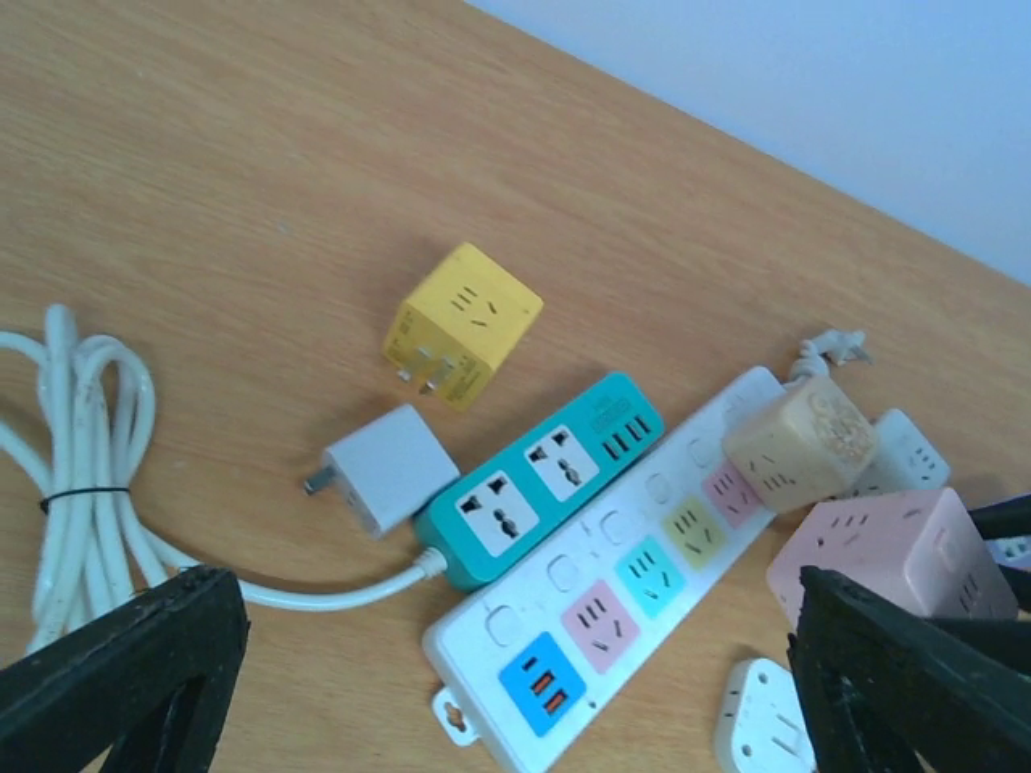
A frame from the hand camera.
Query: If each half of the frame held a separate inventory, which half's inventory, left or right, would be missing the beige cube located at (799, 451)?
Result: left
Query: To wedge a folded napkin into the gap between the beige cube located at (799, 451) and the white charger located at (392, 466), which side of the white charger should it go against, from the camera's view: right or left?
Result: right
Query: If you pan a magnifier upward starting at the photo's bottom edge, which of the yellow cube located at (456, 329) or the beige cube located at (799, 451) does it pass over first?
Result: the beige cube
